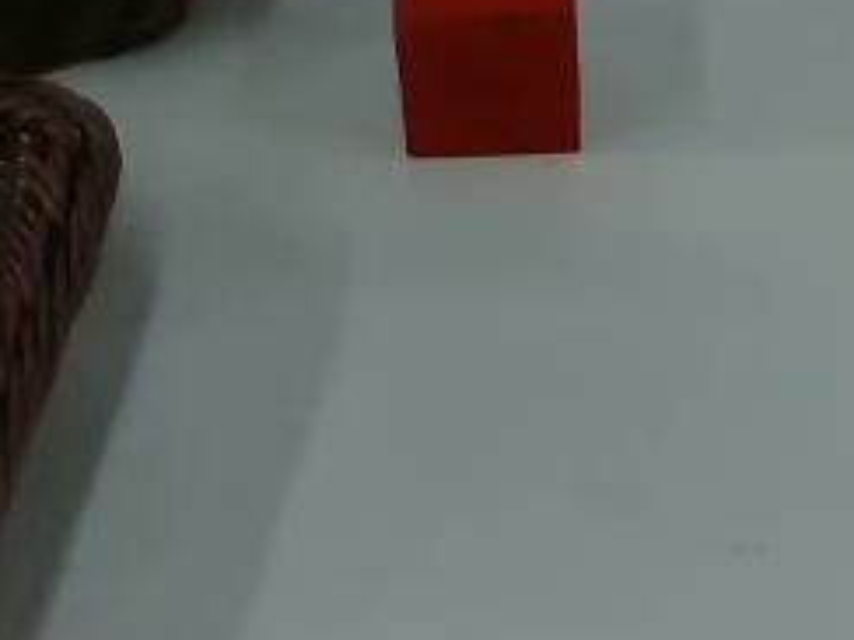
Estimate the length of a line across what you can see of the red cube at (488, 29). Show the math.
Real size ≈ 4.7 cm
Edges: (396, 34), (574, 26)
Apparent size = sqrt((574 - 396)^2 + (34 - 26)^2) = 178 px
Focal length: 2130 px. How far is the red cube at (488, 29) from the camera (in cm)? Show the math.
Depth = focal length * real size / apparent size = 2130 * 4.7 / 178 = 56.2 cm
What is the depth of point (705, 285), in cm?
55.6
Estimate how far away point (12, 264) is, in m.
0.500
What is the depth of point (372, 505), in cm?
51.4
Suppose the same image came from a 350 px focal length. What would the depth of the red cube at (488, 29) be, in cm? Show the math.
Depth = focal length * real size / apparent size = 350 * 4.7 / 178 = 9.2 cm
